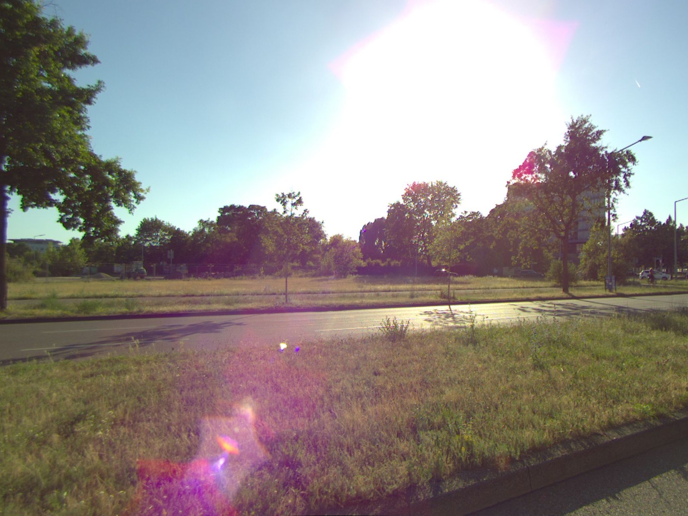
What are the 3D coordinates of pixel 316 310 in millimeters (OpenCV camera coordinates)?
(-1128, 2042, 17175)

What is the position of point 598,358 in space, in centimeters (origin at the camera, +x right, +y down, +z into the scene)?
(344, 132, 574)

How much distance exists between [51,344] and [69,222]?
8.57 m

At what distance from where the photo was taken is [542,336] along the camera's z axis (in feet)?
23.2

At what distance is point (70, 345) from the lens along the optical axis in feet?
27.9

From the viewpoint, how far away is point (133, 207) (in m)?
14.6

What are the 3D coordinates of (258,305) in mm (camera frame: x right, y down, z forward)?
(-3372, 1821, 16628)

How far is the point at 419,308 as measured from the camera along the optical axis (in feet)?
56.4

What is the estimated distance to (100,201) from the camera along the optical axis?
14.3m

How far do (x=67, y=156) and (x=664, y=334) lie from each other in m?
16.5

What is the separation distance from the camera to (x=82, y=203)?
14821 millimetres

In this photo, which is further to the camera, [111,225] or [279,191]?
[279,191]

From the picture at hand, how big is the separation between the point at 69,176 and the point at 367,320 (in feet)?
37.9

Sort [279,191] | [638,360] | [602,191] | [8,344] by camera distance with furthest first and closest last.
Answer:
1. [602,191]
2. [279,191]
3. [8,344]
4. [638,360]

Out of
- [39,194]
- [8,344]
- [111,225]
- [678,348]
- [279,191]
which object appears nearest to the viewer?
[678,348]

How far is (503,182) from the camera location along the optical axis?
27.6m

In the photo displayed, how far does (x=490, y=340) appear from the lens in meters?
6.89

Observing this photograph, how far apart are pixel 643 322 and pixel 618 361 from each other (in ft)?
13.3

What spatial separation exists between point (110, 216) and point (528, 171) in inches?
925

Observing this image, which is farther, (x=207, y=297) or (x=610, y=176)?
(x=610, y=176)

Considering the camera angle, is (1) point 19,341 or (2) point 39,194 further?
(2) point 39,194

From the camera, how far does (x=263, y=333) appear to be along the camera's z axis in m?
10.1

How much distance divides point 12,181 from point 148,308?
219 inches
